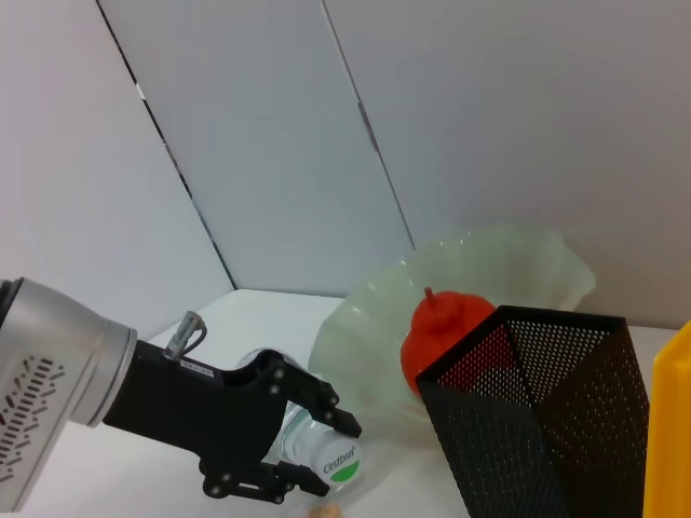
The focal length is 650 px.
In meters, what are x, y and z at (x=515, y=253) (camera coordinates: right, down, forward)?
(0.136, -0.006, 0.548)

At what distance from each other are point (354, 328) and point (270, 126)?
10.67 inches

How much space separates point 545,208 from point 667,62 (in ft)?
0.472

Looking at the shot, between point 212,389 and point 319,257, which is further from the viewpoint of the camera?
point 319,257

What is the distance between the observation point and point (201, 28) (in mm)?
713

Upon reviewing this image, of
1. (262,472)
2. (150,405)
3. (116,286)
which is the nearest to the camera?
(150,405)

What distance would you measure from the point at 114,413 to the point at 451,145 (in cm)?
33.6

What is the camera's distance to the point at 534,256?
534 mm

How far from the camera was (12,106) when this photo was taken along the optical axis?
78.9 cm

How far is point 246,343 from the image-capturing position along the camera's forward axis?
0.759 meters

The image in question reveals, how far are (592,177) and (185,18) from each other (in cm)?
48.5

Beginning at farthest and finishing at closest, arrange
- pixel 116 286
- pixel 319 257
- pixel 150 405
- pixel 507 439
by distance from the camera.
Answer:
pixel 116 286 → pixel 319 257 → pixel 150 405 → pixel 507 439

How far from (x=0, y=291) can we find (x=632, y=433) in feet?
0.996

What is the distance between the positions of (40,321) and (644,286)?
1.303ft

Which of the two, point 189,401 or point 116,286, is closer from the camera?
point 189,401

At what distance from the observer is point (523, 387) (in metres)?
0.357

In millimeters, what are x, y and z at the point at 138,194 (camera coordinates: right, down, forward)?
(-289, -89, 888)

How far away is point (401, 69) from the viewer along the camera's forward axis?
542mm

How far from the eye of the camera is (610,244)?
1.583 feet

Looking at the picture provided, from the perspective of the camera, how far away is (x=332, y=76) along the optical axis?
605mm

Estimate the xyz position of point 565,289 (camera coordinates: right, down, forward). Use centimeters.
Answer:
(15.7, 2.2, 48.4)

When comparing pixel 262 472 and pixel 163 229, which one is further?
pixel 163 229

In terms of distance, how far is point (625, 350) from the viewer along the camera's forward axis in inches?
11.55
